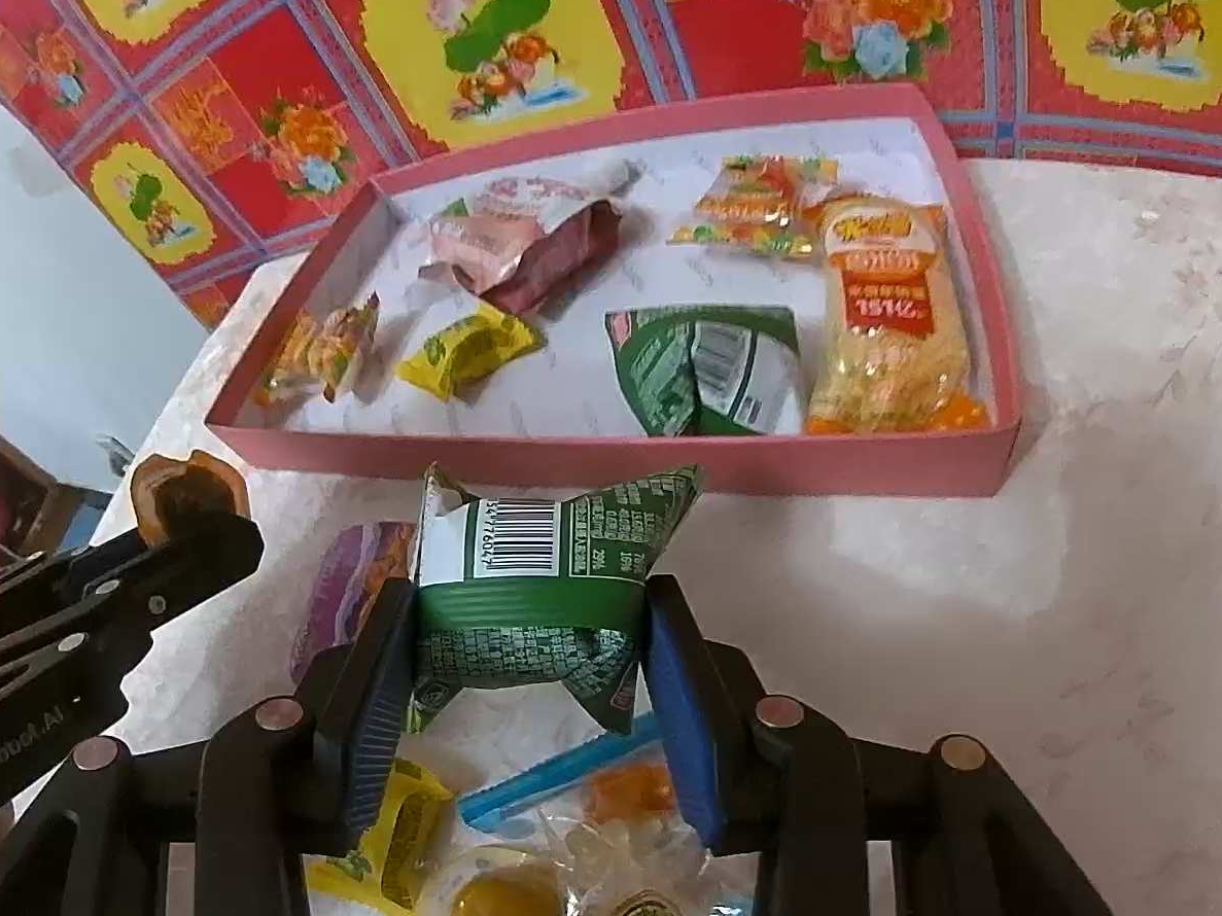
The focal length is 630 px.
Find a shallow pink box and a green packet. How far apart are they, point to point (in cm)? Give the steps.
Shallow pink box: at (889, 144), depth: about 21.6 cm
Green packet: at (695, 367), depth: about 15.5 cm
Gap across the image: about 15.0 cm
Depth gap = 21.6 - 15.5 = 6.1 cm
Straight-line distance = sqrt(gap across the image^2 + depth gap^2) = sqrt(15.0^2 + 6.1^2) = 16.2 cm
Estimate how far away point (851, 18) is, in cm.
18.5
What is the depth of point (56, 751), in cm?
8.2
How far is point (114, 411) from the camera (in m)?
0.815
